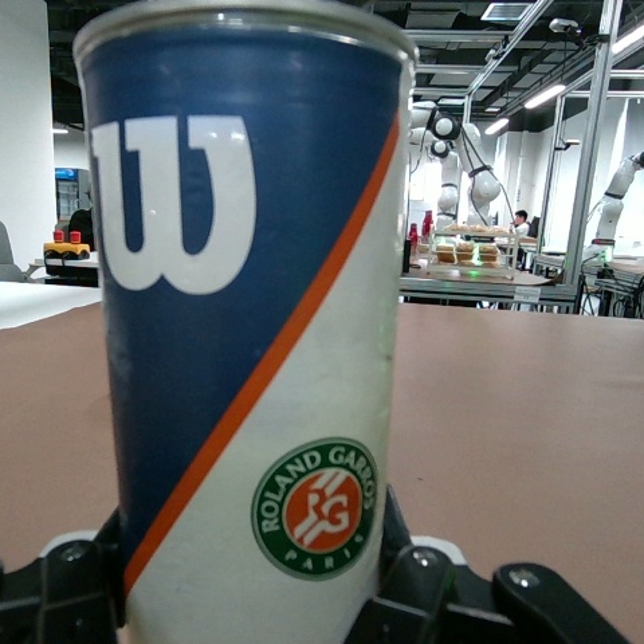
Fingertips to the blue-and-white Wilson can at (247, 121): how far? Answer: The blue-and-white Wilson can at (247, 121) is 12.4 centimetres away.
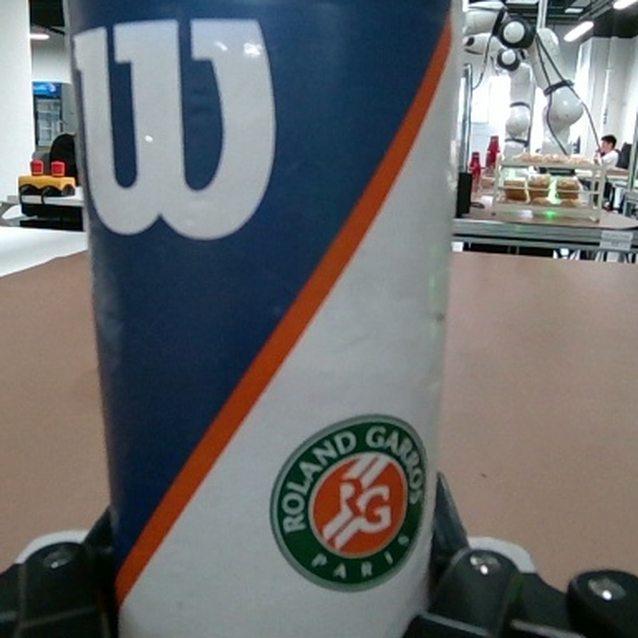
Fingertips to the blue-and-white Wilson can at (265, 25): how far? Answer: The blue-and-white Wilson can at (265, 25) is 12.5 centimetres away.
